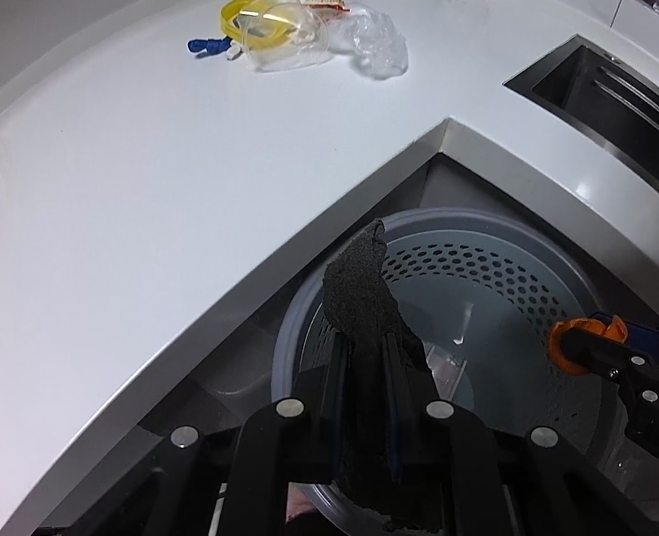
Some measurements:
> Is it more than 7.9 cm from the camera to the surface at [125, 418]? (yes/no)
Yes.
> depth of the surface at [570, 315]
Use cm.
Roughly 24 cm from the viewpoint.
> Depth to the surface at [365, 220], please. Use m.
Roughly 0.24 m.
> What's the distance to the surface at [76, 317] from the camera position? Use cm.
Close to 15 cm.
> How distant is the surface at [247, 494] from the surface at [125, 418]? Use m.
Roughly 0.13 m.
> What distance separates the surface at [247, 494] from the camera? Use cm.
The depth is 5 cm.
